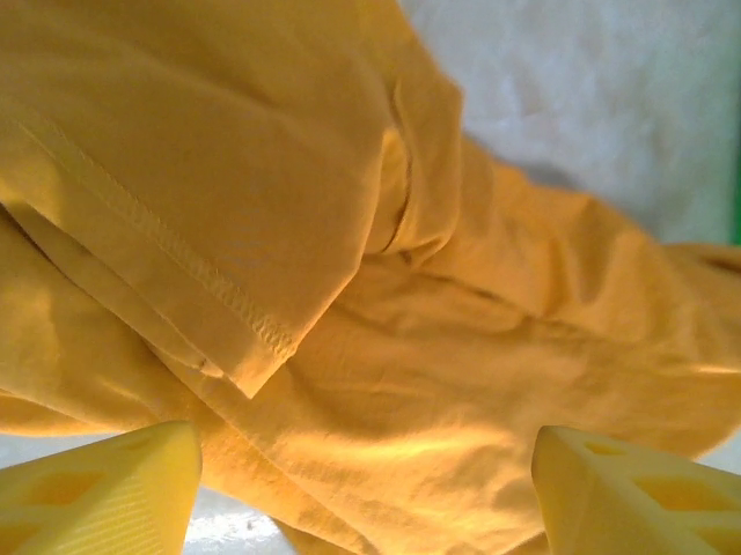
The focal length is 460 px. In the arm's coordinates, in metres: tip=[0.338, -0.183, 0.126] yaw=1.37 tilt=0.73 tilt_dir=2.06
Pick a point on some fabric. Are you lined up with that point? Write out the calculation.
Fabric: pixel (263, 245)
Spot straight below the gripper: (264, 390)
Gap right in the image ~ 0.001 m
Gap up in the image ~ 0.045 m
Image right, in the arm's axes = (cos(yaw), sin(yaw)) = (cos(1.37), sin(1.37)) = (0.199, 0.980)
Image up, in the arm's axes = (-sin(yaw), cos(yaw)) = (-0.980, 0.199)
Move = gap right * image right + gap up * image up = 0.001 * (0.199, 0.980) + 0.045 * (-0.980, 0.199) = (-0.044, 0.010) m
New position = tip + move = (0.338, -0.183) + (-0.044, 0.010) = (0.294, -0.173) m
Distance to move = sqrt((-0.044)**2 + 0.010**2) = 0.045 m
Lined up (within 0.02 m)? 0.045 >= 0.02, so no
